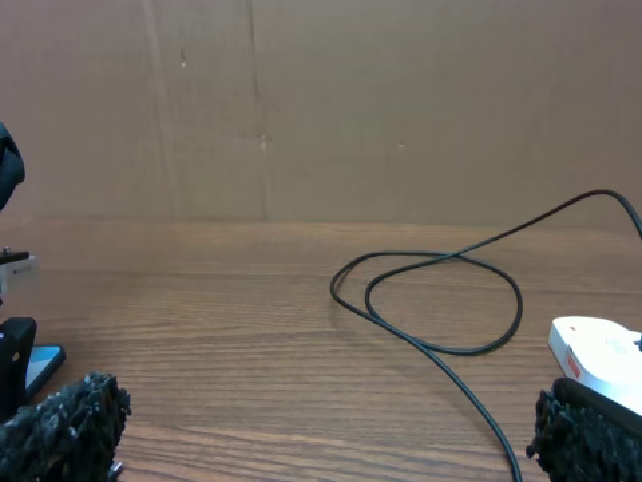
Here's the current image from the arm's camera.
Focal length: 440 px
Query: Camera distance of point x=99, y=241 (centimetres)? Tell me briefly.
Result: That's 60.9 centimeters.
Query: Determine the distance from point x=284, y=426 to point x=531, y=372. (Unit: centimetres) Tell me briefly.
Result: Close to 20.4 centimeters.
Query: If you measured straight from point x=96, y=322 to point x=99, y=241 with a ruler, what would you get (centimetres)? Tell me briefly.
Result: approx 20.5 centimeters
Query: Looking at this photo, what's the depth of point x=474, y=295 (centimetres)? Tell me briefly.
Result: Its depth is about 45.4 centimeters.
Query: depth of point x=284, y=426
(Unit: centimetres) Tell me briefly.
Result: I'd estimate 31.4 centimeters.
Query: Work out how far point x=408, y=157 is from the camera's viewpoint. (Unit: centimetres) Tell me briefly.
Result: Depth: 58.9 centimeters.
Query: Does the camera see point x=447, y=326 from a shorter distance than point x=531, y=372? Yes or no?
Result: no
